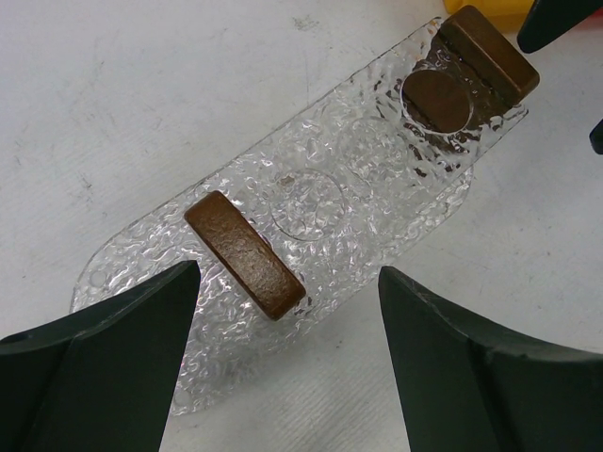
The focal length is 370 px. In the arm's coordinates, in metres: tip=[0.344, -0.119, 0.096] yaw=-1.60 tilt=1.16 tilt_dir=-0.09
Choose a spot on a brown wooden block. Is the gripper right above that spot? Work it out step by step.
Brown wooden block: pixel (270, 284)
Where the gripper would land: (286, 273)
Gap right in the image ~ -0.006 m
Gap up in the image ~ -0.005 m
Image right, in the arm's axes = (cos(yaw), sin(yaw)) = (cos(-1.60), sin(-1.60)) = (-0.029, -1.000)
Image up, in the arm's axes = (-sin(yaw), cos(yaw)) = (1.000, -0.029)
Move = gap right * image right + gap up * image up = -0.006 * (-0.029, -1.000) + (-0.005) * (1.000, -0.029) = (-0.005, 0.006) m
New position = tip + move = (0.344, -0.119) + (-0.005, 0.006) = (0.339, -0.113) m
Length of the move = sqrt((-0.005)**2 + 0.006**2) = 0.008 m
Lined up (within 0.02 m)? 0.008 < 0.02, so yes
